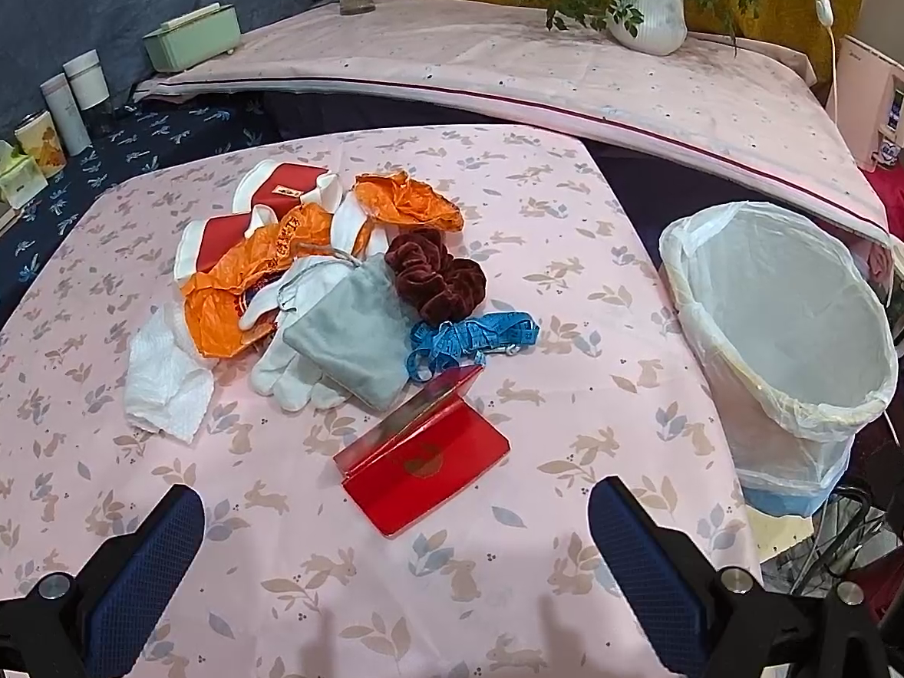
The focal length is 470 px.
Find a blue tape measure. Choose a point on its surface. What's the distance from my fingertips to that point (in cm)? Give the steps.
Where the fingertips would meet: pixel (391, 468), depth ≈ 13.1 cm
Blue tape measure: pixel (472, 339), depth ≈ 29.6 cm
Forward = object depth - fingertip depth = 29.6 - 13.1 = 16.5 cm
Right of the fingertips ≈ 5.1 cm
Down from the fingertips ≈ -3.9 cm
Total distance = √(forward² + right² + down²) = √(16.5² + 5.1² + (-3.9)²) = 17.7 cm
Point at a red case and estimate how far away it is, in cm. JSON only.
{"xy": [430, 462], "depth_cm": 26.1}
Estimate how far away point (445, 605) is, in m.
0.21
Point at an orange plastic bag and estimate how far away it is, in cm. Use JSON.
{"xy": [245, 278], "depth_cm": 33.7}
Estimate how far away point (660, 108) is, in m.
0.48
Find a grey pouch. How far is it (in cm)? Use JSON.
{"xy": [349, 331], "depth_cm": 29.6}
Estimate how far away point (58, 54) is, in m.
0.68
